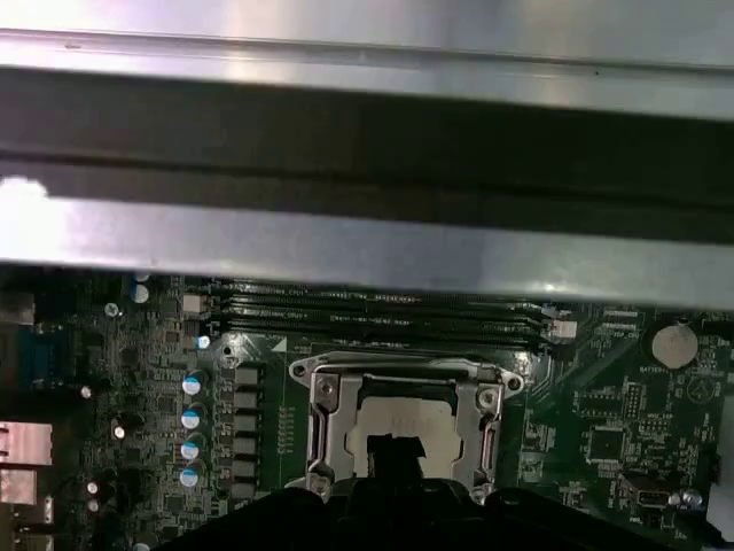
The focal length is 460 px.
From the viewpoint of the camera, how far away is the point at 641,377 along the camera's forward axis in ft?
0.661

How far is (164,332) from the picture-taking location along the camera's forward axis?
199 millimetres

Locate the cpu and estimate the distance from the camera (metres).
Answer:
(395, 416), 0.195 metres

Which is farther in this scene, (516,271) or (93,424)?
(93,424)

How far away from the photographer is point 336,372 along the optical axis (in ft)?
0.649

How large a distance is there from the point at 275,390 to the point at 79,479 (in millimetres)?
97

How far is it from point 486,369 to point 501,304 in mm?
29

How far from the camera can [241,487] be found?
0.199 metres

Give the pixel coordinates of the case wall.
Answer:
(367, 247)

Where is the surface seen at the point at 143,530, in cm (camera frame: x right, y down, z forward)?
(-10.3, 11.5, 20.7)

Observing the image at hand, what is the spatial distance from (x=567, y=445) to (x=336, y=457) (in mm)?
105

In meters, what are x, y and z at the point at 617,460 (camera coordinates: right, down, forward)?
(0.115, 0.082, 0.206)

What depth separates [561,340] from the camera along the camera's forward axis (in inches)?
7.17

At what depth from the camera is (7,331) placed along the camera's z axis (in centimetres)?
18.0

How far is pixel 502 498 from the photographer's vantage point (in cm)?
11.1

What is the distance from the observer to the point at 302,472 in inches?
8.06

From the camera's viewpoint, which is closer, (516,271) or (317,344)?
(516,271)

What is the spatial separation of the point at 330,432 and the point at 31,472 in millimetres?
118
